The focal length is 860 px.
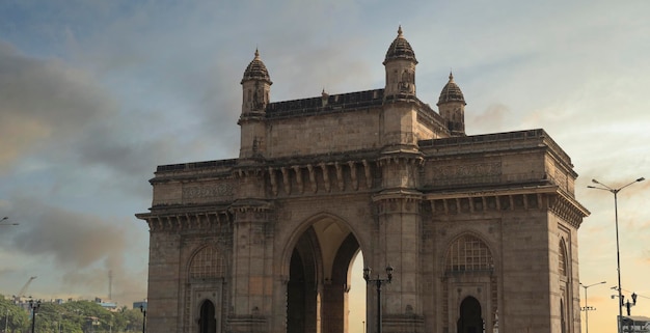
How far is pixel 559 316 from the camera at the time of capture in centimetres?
3872

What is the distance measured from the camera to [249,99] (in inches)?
1805

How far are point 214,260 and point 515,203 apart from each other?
1719 centimetres

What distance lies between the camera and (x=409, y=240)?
40000 mm

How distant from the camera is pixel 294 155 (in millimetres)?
44188

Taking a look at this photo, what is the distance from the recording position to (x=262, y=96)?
45.8 m

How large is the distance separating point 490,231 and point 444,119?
1376cm

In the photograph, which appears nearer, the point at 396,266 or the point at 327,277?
the point at 396,266

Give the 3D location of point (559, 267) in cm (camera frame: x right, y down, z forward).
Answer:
(1115, 480, 4091)

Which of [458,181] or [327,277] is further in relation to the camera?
[327,277]

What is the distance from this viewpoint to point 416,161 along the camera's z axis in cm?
4091

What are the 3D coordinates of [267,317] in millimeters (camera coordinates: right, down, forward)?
(-2904, 7639, 43281)

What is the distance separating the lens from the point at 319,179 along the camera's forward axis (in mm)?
43344

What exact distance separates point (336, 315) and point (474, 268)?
1362cm

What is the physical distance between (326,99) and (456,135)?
10525 mm

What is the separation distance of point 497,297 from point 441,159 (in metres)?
6.95

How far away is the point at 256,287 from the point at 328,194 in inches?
235

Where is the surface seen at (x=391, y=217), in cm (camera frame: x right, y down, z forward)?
(314, 239, 4031)

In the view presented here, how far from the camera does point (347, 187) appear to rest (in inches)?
1677

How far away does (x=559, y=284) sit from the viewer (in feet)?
130
